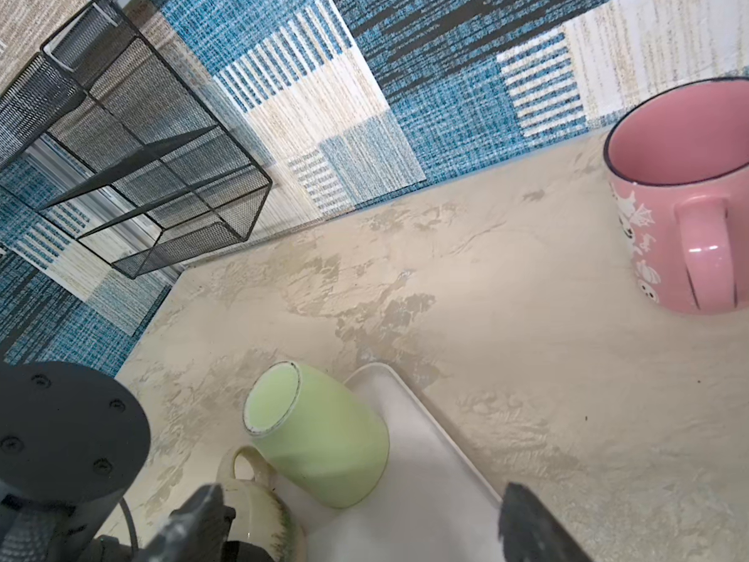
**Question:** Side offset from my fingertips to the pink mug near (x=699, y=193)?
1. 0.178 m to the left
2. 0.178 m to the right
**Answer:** 2

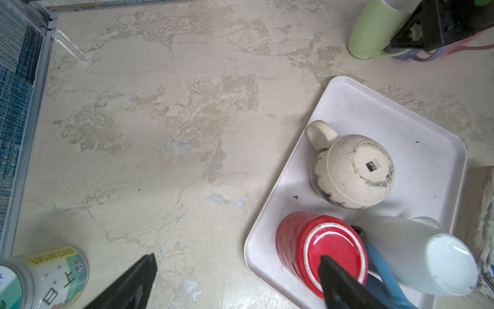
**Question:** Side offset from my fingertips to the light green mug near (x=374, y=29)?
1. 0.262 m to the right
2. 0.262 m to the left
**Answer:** 1

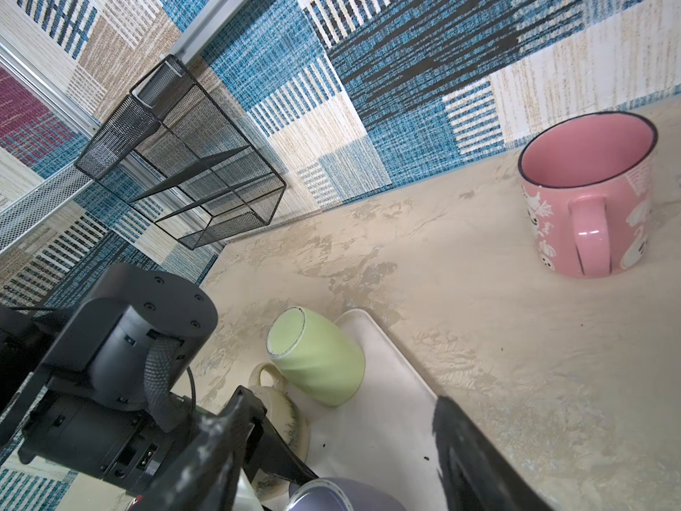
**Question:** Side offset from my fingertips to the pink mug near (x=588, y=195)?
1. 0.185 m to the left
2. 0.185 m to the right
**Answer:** 2

